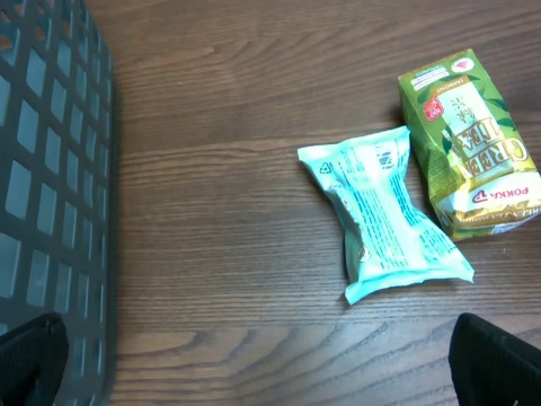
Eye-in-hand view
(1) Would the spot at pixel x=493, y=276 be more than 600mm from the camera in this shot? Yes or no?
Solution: No
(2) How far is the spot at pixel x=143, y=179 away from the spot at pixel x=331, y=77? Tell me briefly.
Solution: Roughly 199mm.
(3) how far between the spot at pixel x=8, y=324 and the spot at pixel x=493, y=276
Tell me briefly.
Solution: Roughly 288mm.
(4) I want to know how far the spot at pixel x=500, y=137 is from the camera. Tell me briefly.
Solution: Estimated at 236mm.
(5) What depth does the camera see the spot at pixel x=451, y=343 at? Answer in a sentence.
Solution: The depth is 88mm.
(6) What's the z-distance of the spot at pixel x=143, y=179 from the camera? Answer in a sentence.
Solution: It's roughly 324mm from the lens.
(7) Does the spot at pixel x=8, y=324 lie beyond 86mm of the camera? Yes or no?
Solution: Yes
